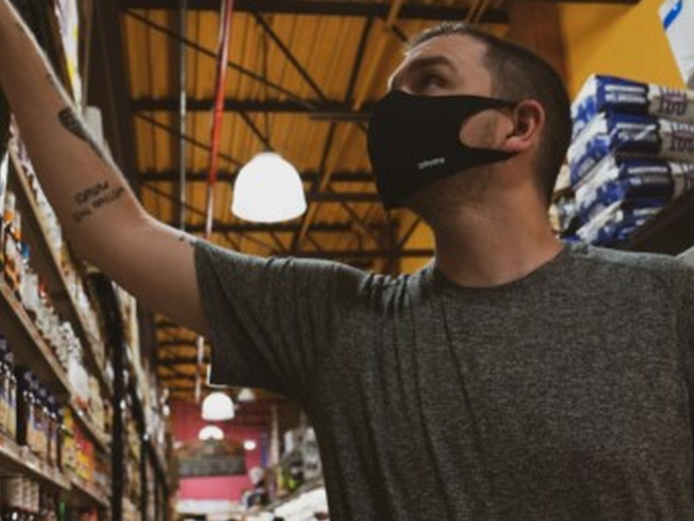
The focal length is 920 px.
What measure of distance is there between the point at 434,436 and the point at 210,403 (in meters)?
13.6

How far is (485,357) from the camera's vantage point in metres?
1.34

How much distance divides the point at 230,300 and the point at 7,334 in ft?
6.44

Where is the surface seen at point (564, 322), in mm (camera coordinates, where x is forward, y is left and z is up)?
(1350, -320, -91)

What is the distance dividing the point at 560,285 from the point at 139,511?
9.03 m

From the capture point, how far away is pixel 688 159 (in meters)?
4.42

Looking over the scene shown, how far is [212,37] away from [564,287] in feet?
27.8

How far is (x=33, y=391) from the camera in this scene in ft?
10.8

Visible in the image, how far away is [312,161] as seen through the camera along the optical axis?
12361 mm

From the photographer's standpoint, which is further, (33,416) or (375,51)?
(375,51)

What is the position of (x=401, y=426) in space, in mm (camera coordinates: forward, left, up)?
(1341, -80, -242)

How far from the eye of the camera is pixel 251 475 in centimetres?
2712

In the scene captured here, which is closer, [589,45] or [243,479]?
[589,45]

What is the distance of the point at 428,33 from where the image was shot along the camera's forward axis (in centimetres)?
169

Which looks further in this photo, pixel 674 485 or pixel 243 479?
pixel 243 479

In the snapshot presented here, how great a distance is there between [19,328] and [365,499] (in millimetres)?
2036

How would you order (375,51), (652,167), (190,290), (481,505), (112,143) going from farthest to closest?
(375,51) > (112,143) > (652,167) > (190,290) > (481,505)

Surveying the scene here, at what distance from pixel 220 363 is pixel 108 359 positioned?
194 inches

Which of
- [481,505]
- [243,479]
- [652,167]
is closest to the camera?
[481,505]

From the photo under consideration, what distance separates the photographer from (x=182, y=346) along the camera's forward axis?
863 inches

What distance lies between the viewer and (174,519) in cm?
1940

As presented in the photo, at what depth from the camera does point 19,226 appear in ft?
10.0

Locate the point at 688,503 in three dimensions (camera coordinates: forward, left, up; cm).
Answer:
(128, -48, -34)
